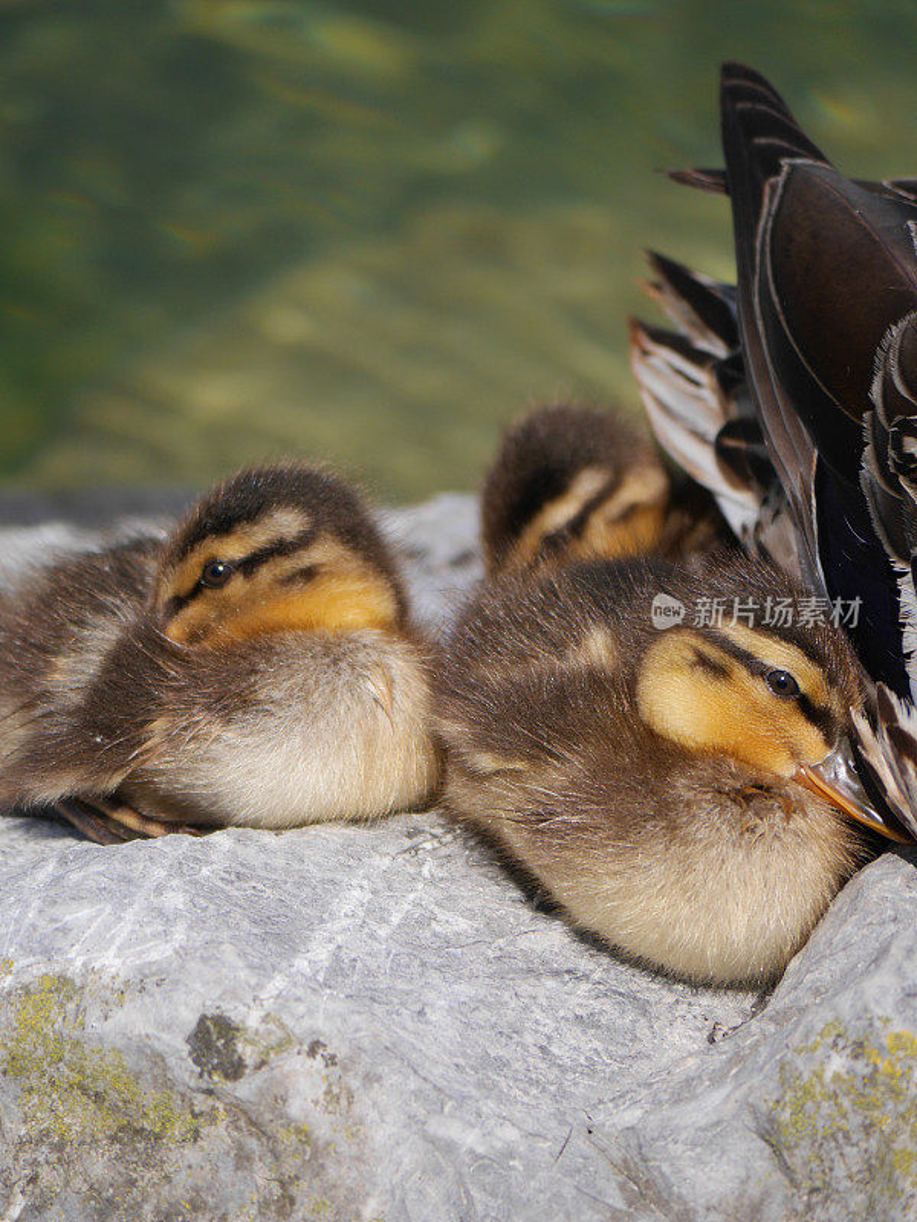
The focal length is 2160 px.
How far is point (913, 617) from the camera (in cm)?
38.9
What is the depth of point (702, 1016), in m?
0.397
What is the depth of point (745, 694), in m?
0.396
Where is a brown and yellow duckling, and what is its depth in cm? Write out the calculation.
Location: (661, 752)
Endpoints: (482, 587), (821, 912)
Size in pixels = √((821 − 482)² + (912 − 587)²) = 470 px
Real size ≈ 8.8 cm
Distance from the camera = focal length × real size ÷ size in pixels = 2160 × 8.8 ÷ 470 = 40.4 cm
